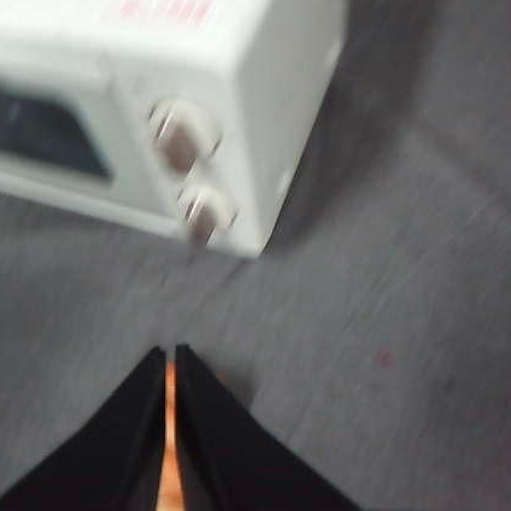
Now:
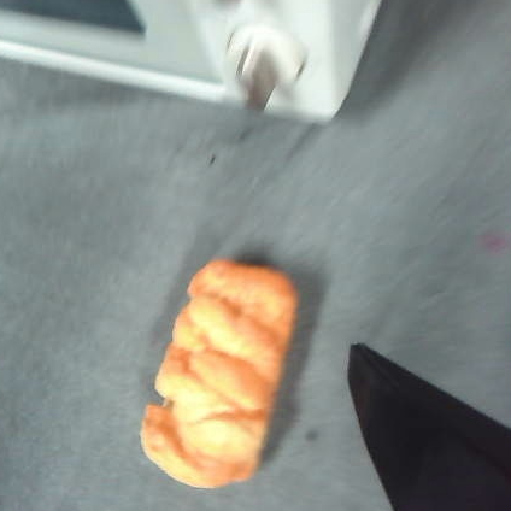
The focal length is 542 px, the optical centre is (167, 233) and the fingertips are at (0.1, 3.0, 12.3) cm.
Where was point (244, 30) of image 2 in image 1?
[191, 188]
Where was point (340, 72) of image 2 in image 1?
[263, 222]
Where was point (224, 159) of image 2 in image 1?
[174, 280]
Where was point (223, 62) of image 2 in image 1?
[174, 208]
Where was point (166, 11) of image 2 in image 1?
[131, 168]
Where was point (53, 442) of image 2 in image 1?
out of view
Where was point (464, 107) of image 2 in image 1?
[362, 250]
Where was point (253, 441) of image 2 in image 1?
out of view
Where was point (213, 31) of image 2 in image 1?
[167, 187]
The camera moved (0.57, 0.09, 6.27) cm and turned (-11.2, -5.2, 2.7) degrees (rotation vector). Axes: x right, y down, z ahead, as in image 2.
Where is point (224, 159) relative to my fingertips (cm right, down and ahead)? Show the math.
Match in image 1: (174, 280)
Lens distortion: small
Without the rotation = (174, 280) rotated by (11.2, 5.2, -2.7) degrees = (223, 172)
Shift in y = 172 - 159 = 13 px
Pixels from centre = 172 - 233 = -61 px
Depth = (focal length * move down - pixels from centre * move ahead) / shift = (542 * 0.09 - (-61) * 6.27) / 13 = (48.78 - (-382.47)) / 13 = 431.25 / 13 = 33.2 cm
Right of the camera = (x - centre x) * depth / focal length = (224 - 167) * 33.2 / 542 = 3.5 cm
Down from the camera = (y - centre y) * depth / focal length = (159 - 233) * 33.2 / 542 = -4.5 cm
Offset = (right, down, depth) - fingertips = (3.5, -4.5, 33.2) - (0.1, 3.0, 12.3) = (3.4, -7.5, 20.9) cm
Would the fingertips close on that exact spot? no
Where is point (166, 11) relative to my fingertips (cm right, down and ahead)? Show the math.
Match in image 1: (131, 168)
Lens distortion: small
Without the rotation = (131, 168) rotated by (11.2, 5.2, -2.7) degrees = (174, 57)
Shift in y = 57 - 11 = 46 px
Pixels from centre = 57 - 233 = -176 px
Depth = (focal length * move down - pixels from centre * move ahead) / shift = (542 * 0.09 - (-176) * 6.27) / 46 = (48.78 - (-1103.52)) / 46 = 1152.3 / 46 = 25.1 cm
Right of the camera = (x - centre x) * depth / focal length = (166 - 167) * 25.1 / 542 = 0.0 cm
Down from the camera = (y - centre y) * depth / focal length = (11 - 233) * 25.1 / 542 = -10.3 cm
Offset = (right, down, depth) - fingertips = (0.0, -10.3, 25.1) - (0.1, 3.0, 12.3) = (-0.1, -13.3, 12.8) cm
Would the fingertips close on that exact spot? no
